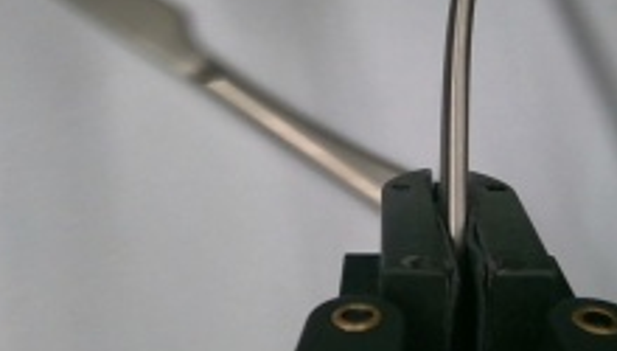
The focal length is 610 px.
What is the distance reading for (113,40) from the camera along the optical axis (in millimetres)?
224

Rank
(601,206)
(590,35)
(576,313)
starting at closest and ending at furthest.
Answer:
(576,313) < (601,206) < (590,35)

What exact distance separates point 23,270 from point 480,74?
0.508 ft

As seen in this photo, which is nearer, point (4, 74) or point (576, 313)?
point (576, 313)

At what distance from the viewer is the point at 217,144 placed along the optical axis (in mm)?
200

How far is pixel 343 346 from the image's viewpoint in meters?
0.062

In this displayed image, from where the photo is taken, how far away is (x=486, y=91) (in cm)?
18.9

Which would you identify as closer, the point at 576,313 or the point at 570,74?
the point at 576,313

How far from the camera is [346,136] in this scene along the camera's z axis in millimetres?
191

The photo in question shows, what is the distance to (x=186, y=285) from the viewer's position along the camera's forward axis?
0.608 feet

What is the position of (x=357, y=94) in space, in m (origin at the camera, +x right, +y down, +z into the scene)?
(0.016, -0.026, 0.198)

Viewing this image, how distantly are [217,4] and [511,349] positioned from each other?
7.16 inches

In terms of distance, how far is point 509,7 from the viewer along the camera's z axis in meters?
0.199

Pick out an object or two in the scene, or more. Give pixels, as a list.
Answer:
- thin metal utensil (461, 18)

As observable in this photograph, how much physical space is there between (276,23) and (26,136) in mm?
91

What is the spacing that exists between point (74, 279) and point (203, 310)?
0.042 metres

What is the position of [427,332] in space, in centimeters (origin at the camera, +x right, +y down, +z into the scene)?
(1.4, 1.8, 7.0)

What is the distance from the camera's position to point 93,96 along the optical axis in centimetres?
21.7
